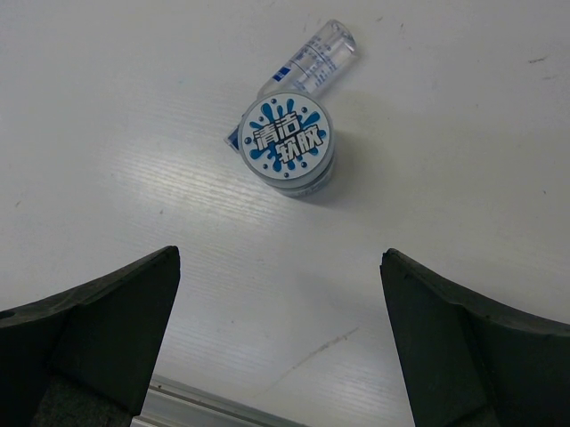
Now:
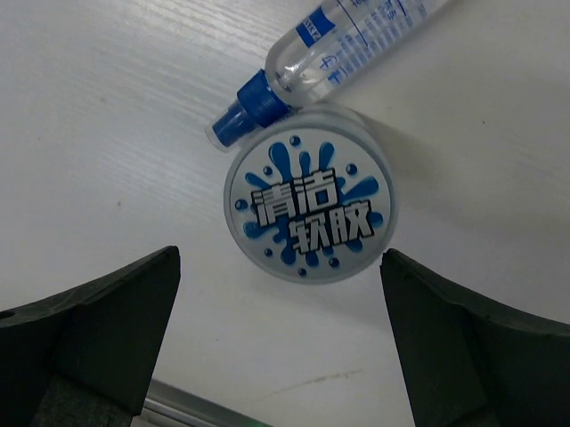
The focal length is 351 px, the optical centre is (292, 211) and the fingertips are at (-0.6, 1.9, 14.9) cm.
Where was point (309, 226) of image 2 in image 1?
[286, 145]
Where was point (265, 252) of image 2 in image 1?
[263, 166]
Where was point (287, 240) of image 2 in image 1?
[275, 156]
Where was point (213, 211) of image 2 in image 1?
[227, 205]
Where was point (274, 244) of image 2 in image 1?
[268, 160]
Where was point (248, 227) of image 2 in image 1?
[252, 152]
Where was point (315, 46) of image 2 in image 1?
[282, 80]
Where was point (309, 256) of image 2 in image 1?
[289, 164]
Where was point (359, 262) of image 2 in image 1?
[318, 161]
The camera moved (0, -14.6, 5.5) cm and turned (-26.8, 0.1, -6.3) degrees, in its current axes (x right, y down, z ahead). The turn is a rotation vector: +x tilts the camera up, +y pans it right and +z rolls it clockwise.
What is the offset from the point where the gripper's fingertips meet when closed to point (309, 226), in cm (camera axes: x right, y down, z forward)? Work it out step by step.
Match in image 1: (286, 145)
Lens distortion: small
Corrected for the turn = (286, 145) rotated by (26.8, -0.1, 6.3) degrees = (304, -58)
Disparity in y = -58 - 226 = -284 px
Pixels from centre = -58 - 211 = -269 px
Depth = (focal length * move down - pixels from centre * move ahead) / disparity = (351 * (-14.6) - (-269) * 5.5) / (-284) = (-5124.6 - (-1479.5)) / (-284) = -3645.1 / (-284) = 12.8 cm
Right of the camera = (x - centre x) * depth / focal length = (309 - 292) * 12.8 / 351 = 0.6 cm
Down from the camera = (y - centre y) * depth / focal length = (226 - 211) * 12.8 / 351 = 0.5 cm
Offset = (right, down, depth) - fingertips = (0.6, 0.5, 12.8) - (-0.6, 1.9, 14.9) = (1.2, -1.4, -2.1) cm
If I closed now, would that point be between the fingertips? no
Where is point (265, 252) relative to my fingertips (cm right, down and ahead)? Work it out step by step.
Match in image 1: (263, 166)
Lens distortion: small
Corrected for the turn = (263, 166) rotated by (26.8, -0.1, 6.3) degrees = (273, -30)
Disparity in y = -30 - 252 = -282 px
Pixels from centre = -30 - 211 = -241 px
Depth = (focal length * move down - pixels from centre * move ahead) / disparity = (351 * (-14.6) - (-241) * 5.5) / (-282) = (-5124.6 - (-1325.5)) / (-282) = -3799.1 / (-282) = 13.5 cm
Right of the camera = (x - centre x) * depth / focal length = (265 - 292) * 13.5 / 351 = -1.0 cm
Down from the camera = (y - centre y) * depth / focal length = (252 - 211) * 13.5 / 351 = 1.6 cm
Offset = (right, down, depth) - fingertips = (-1.0, 1.6, 13.5) - (-0.6, 1.9, 14.9) = (-0.4, -0.3, -1.4) cm
If I closed now, would that point be between the fingertips? maybe
